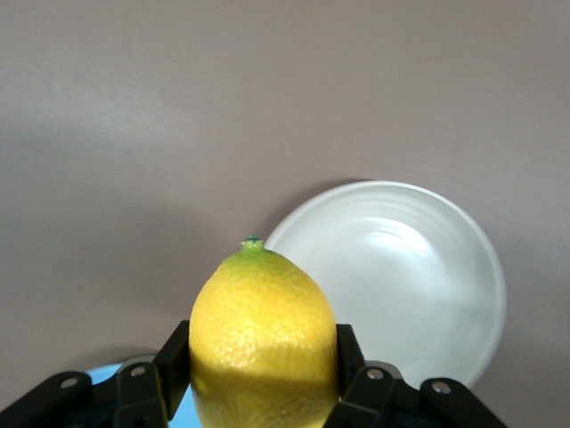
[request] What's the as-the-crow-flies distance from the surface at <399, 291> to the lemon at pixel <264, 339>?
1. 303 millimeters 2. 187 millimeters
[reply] 2.
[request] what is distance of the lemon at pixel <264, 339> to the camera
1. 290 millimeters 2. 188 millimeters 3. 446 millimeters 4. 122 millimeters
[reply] 4.
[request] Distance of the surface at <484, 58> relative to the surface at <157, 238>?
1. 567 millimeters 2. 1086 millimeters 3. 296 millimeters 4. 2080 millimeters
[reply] 3.
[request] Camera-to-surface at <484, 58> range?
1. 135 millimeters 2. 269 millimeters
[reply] 2.
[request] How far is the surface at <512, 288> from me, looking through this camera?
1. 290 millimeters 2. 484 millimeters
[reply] 1.
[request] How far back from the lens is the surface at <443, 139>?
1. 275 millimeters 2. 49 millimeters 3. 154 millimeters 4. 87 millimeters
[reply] 1.
